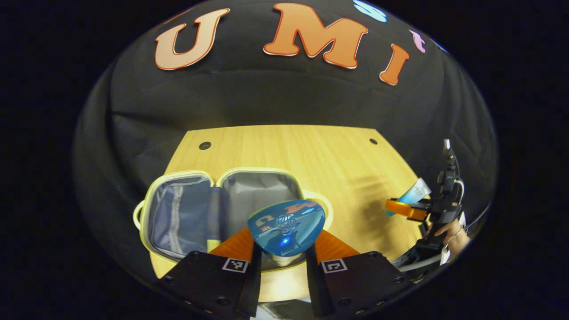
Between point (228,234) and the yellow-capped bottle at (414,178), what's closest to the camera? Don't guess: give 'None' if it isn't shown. None
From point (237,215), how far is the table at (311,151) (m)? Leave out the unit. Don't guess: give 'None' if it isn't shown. 0.396
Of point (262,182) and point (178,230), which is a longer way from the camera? point (262,182)
